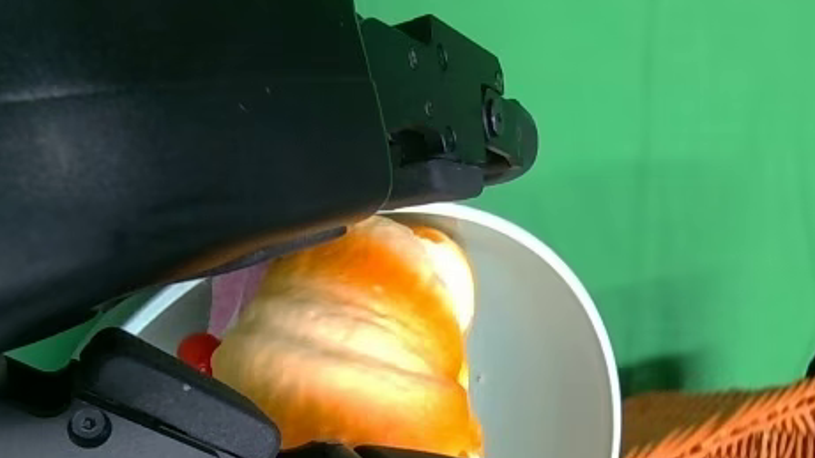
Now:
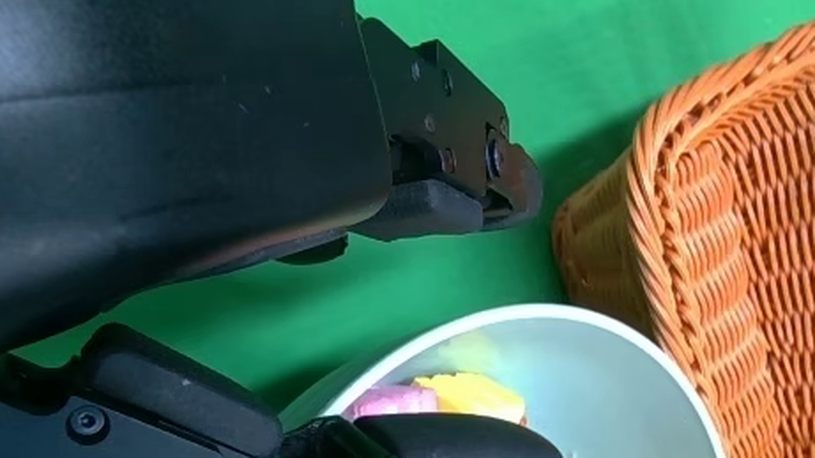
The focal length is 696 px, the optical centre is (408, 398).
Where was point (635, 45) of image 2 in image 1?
[633, 319]
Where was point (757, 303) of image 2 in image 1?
out of view
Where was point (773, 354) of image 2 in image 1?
out of view
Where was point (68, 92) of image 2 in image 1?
on the gripper
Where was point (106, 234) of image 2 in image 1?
on the gripper
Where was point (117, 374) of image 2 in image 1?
on the gripper
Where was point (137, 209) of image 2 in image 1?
on the gripper
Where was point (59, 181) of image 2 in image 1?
on the gripper
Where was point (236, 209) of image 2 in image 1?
on the gripper
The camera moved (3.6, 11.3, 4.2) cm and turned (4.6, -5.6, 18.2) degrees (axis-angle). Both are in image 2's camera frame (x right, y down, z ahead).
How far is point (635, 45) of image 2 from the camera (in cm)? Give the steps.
Match in image 1: (633, 319)
Lens distortion: small
With the camera's turn undone = (633, 319) rotated by (-4.6, 5.6, -18.2) degrees = (678, 294)
Disparity in y = 294 - 45 = 249 px
Pixels from centre = 294 - 398 = -104 px
Depth = (focal length × move down - pixels from centre × move ahead) / disparity = (696 × 11.3 - (-104) × 4.2) / 249 = (7864.8 - (-436.8)) / 249 = 8301.6 / 249 = 33.3 cm
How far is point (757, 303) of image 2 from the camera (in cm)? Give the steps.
Match in image 1: out of view, so can't triangulate
Depth by eye ≈ 38.5 cm
